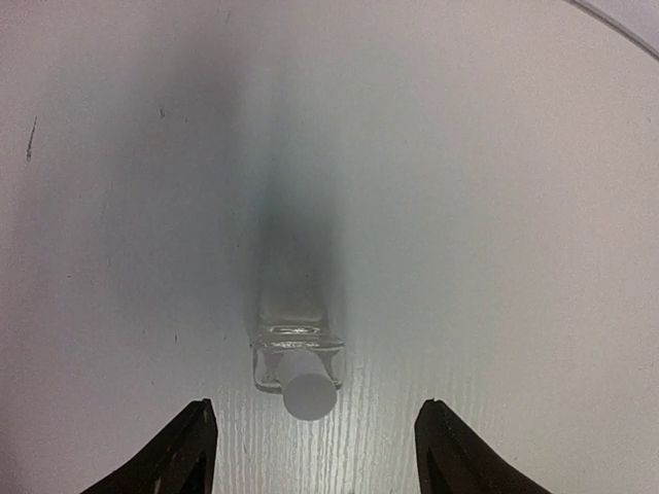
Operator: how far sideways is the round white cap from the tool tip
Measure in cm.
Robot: left: 0.5
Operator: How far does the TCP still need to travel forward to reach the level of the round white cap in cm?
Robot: 1.8
